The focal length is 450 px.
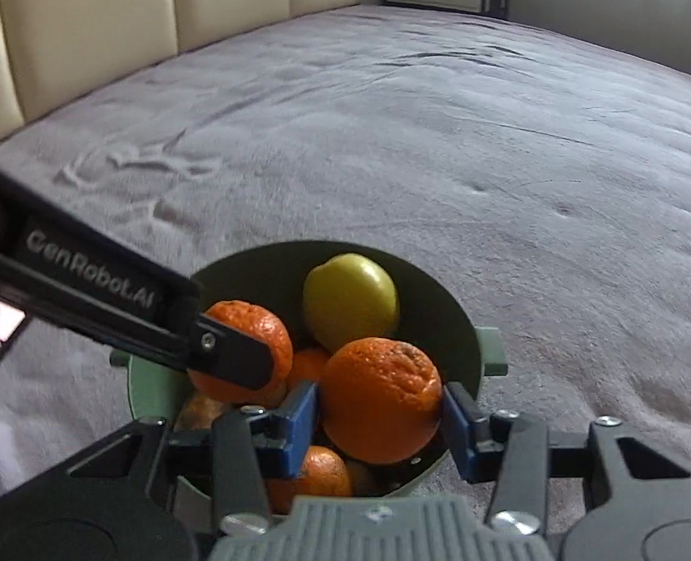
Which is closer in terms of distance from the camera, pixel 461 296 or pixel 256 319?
pixel 256 319

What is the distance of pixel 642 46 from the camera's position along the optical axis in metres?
1.555

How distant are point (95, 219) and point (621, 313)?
0.552m

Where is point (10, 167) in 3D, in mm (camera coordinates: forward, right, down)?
(638, -593, -197)

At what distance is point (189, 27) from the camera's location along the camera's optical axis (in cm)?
105.3

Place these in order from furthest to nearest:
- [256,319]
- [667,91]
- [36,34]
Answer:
[667,91] → [36,34] → [256,319]

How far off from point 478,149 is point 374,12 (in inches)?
45.08

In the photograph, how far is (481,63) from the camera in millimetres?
909

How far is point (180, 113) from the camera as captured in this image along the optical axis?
28.41 inches

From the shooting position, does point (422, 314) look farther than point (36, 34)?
No

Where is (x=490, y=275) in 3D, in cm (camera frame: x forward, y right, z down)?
(38.5, 12.5, -0.4)

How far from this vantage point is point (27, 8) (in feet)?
2.194

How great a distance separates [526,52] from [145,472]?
48.52 inches

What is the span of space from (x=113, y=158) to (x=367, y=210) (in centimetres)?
40.1

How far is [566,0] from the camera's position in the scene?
5.456 ft

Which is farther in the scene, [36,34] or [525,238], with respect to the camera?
[36,34]

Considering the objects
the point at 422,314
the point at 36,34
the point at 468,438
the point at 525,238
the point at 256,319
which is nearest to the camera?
the point at 468,438

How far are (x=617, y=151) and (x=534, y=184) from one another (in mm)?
210

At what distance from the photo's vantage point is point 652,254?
396 millimetres

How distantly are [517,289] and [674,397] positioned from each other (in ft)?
0.524

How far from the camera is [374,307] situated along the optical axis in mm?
270

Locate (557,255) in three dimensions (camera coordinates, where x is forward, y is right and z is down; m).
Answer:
(0.401, 0.197, -0.024)

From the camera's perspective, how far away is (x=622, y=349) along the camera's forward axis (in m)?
0.311
